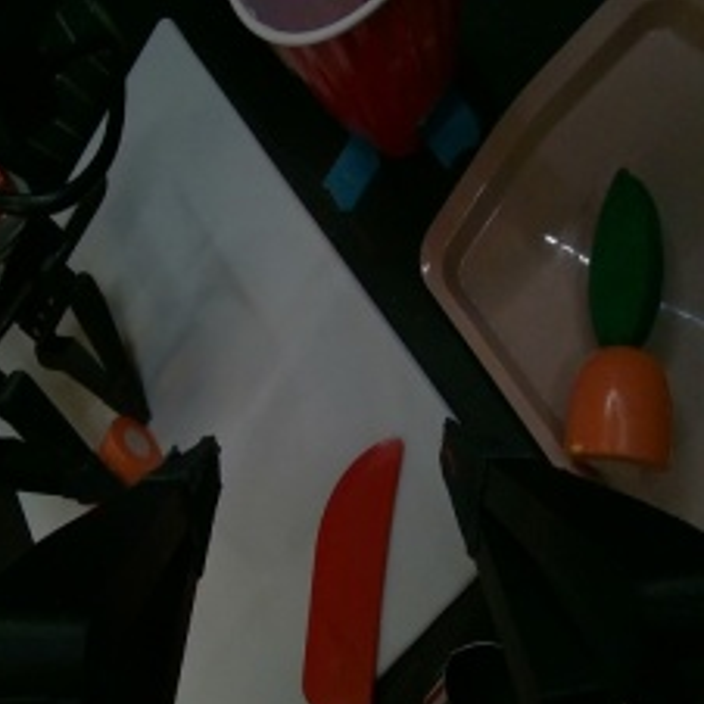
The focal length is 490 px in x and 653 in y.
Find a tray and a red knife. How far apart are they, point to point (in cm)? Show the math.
Tray: at (528, 219), depth ~ 26.8 cm
Red knife: at (350, 605), depth ~ 28.1 cm
Offset across the image ~ 19.0 cm
Depth offset = 28.1 - 26.8 = 1.3 cm
Total distance = sqrt(offset across the image**2 + depth offset**2) = sqrt(19.0**2 + 1.3**2) = 19.0 cm
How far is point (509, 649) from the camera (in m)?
0.112
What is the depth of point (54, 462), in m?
0.302
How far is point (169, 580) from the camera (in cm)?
11.7
